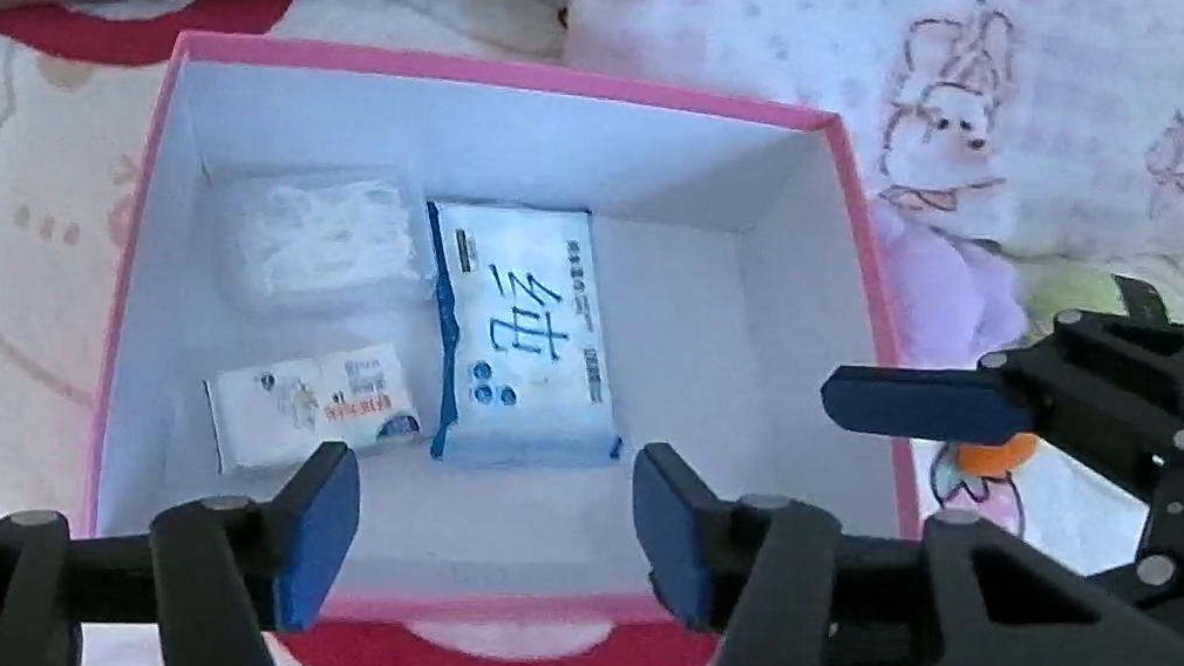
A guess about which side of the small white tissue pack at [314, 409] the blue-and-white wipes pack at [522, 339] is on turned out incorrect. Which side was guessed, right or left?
left

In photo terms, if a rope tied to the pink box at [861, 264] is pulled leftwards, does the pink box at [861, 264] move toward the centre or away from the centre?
toward the centre

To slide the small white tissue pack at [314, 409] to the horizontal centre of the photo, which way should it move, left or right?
right

